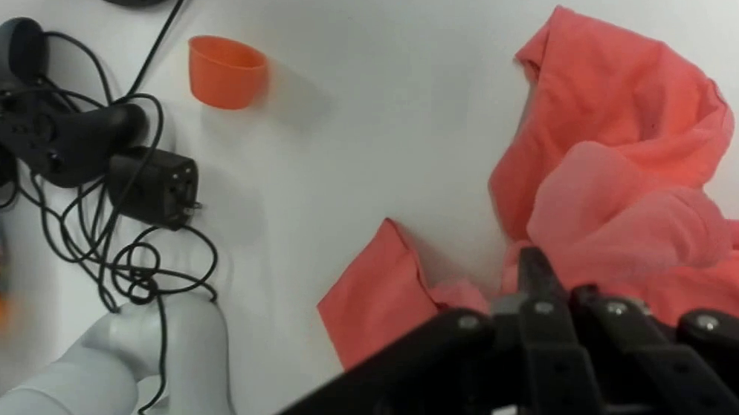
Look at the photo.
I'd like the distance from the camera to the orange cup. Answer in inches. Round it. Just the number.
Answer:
16
